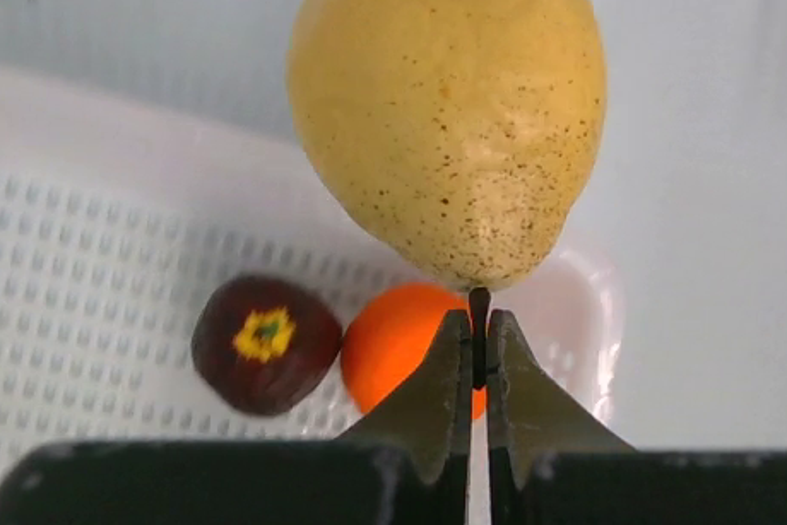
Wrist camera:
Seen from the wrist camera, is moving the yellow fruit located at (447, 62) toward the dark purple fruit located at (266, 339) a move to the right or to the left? Left
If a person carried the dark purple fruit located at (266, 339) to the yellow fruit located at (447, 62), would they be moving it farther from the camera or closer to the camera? Closer
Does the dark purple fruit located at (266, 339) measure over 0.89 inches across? Yes
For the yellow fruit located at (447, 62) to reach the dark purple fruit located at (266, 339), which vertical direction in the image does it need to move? Down
